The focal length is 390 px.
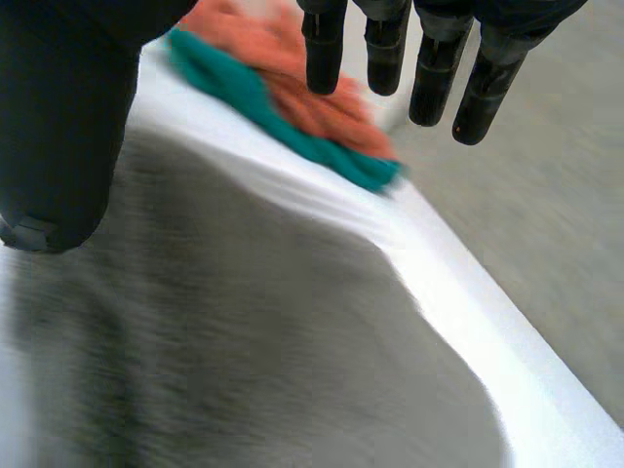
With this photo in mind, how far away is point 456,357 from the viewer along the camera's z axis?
0.34m

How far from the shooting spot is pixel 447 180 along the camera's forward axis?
748 mm

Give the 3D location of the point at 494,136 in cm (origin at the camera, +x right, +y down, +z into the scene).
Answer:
(33.8, -17.0, 69.3)

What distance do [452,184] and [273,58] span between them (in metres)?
0.46

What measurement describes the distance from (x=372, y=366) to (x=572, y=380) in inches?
16.07

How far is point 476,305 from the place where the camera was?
18.80 inches

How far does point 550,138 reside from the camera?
62.2 cm

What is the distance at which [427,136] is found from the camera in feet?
2.63

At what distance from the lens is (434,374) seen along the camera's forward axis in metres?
0.30

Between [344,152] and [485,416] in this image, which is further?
[344,152]

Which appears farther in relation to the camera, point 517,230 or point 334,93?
point 517,230

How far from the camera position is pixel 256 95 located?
43.2 centimetres

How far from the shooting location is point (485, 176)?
27.24 inches

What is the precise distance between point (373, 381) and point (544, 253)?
1.567 feet

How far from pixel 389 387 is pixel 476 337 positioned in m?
0.19

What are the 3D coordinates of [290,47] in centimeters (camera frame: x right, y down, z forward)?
(-2.1, -20.5, 42.8)

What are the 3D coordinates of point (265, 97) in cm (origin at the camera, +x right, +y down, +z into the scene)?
(-4.9, -15.4, 44.1)

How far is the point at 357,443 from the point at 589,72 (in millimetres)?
677

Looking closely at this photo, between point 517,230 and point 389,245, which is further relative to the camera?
point 517,230

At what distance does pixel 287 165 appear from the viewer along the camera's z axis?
16.87 inches

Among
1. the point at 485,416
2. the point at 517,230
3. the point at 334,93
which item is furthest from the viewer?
the point at 517,230

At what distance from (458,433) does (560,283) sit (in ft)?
1.37

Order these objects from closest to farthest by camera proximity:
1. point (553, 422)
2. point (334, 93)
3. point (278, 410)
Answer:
1. point (278, 410)
2. point (553, 422)
3. point (334, 93)
